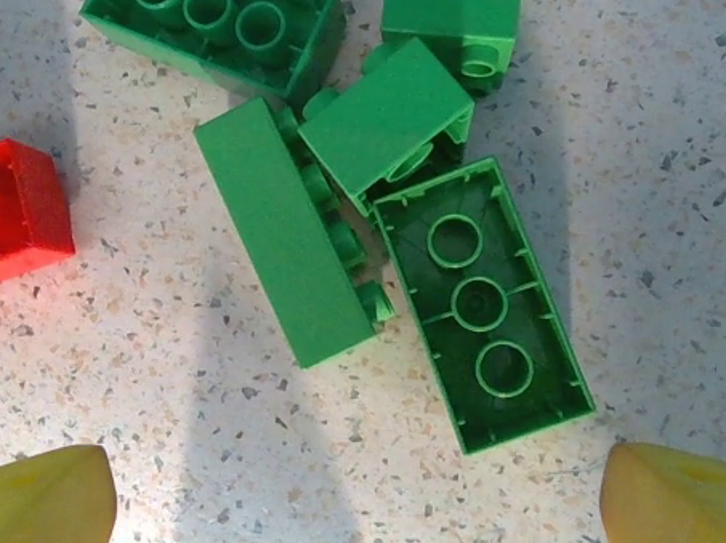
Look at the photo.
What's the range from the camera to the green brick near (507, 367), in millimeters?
149 mm

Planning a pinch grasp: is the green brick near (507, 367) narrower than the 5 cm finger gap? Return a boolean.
true

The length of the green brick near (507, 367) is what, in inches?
2.5 in

